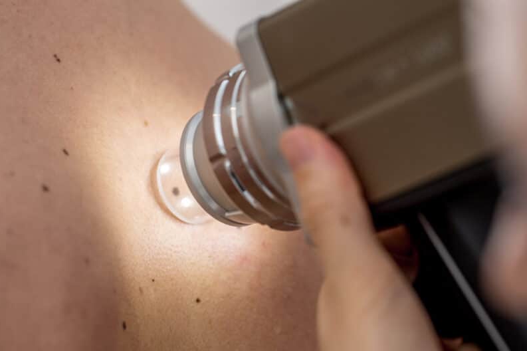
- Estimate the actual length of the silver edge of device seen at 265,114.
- 0.053 m
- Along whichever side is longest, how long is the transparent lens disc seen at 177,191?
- 0.029 m
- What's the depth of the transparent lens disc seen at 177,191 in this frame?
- 0.281 m
